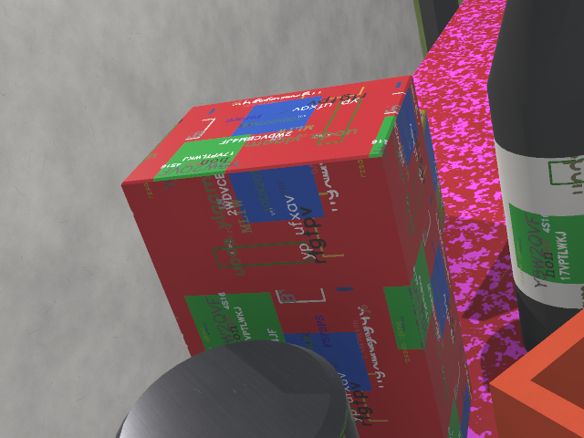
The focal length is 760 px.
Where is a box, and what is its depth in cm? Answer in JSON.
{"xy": [314, 245], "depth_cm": 25.9}
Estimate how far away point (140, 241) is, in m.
0.724
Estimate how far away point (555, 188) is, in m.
0.308
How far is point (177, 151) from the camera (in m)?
0.280
